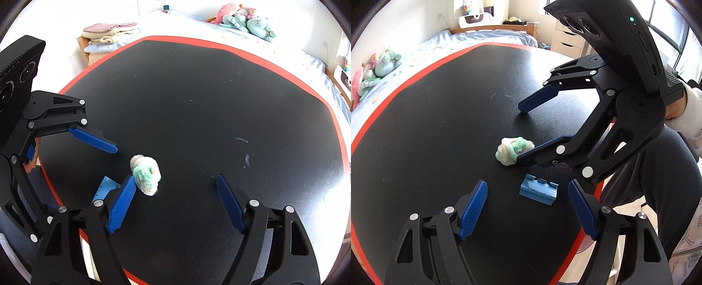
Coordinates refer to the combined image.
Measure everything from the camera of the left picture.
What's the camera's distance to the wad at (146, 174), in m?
0.110 meters
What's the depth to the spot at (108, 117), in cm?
17.2 centimeters
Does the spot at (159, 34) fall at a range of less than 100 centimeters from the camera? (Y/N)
Y
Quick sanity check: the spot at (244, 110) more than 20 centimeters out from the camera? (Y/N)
N
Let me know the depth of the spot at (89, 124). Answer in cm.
16.8 centimeters
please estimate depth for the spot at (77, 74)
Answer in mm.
1020 millimeters
